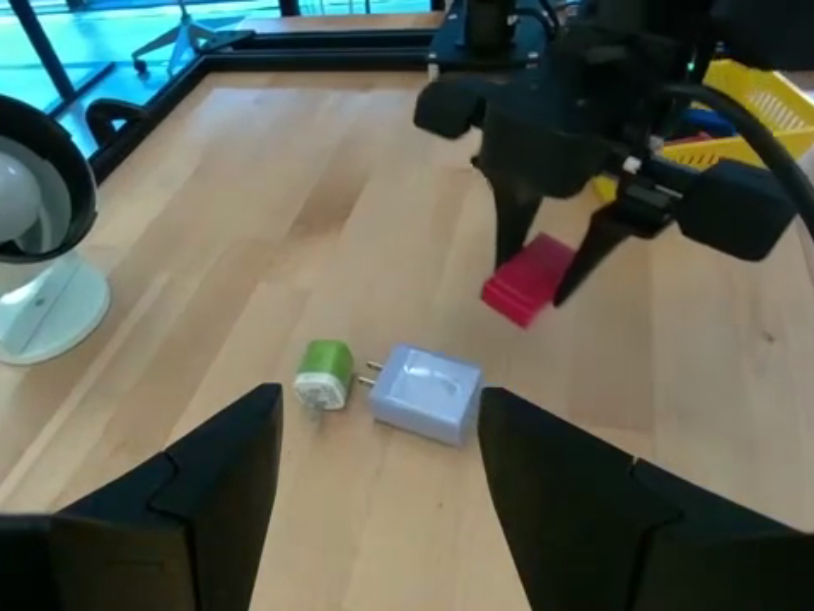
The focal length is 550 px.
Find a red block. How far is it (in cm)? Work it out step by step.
Position in the image: (517, 290)
Endpoints: (510, 260), (551, 296)
Apparent span = √((551 - 510)² + (296 - 260)²) = 55 px
Actual span ≈ 3.3 cm
Distance = focal length × actual span / apparent span = 550 × 3.3 / 55 = 33.0 cm
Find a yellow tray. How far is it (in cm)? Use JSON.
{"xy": [797, 120], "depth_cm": 40.1}
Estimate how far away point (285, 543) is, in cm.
29.9
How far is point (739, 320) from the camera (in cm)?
34.7
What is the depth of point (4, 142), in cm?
35.6
